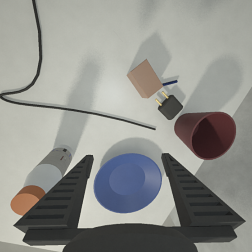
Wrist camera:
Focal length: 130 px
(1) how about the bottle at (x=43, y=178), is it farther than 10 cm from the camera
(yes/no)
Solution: Yes.
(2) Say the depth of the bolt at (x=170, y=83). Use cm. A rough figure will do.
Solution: Around 25 cm.
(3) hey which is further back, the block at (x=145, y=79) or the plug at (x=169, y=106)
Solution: The plug.
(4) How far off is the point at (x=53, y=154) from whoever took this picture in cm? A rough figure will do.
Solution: Around 21 cm.
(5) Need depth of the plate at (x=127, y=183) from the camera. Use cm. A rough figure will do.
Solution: Around 29 cm.
